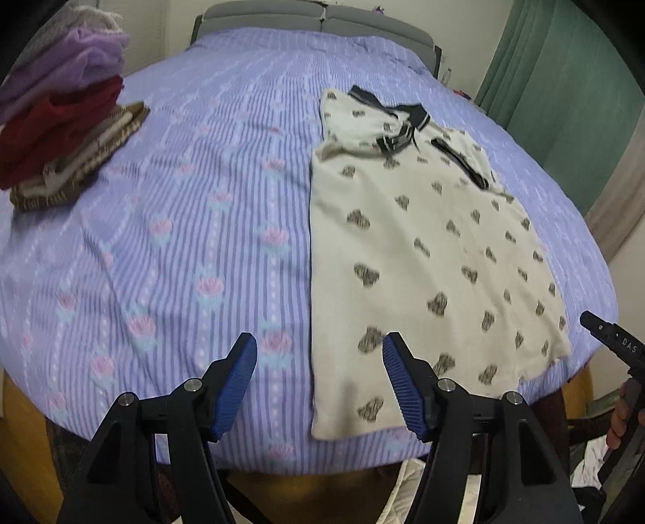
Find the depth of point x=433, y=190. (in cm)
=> 25.0 centimetres
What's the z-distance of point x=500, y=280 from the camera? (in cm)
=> 22.0 centimetres
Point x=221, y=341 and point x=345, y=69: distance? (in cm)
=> 73.4 centimetres
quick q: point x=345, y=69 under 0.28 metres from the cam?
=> no
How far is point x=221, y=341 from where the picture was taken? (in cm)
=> 15.7 centimetres
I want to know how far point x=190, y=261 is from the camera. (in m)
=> 0.174 metres
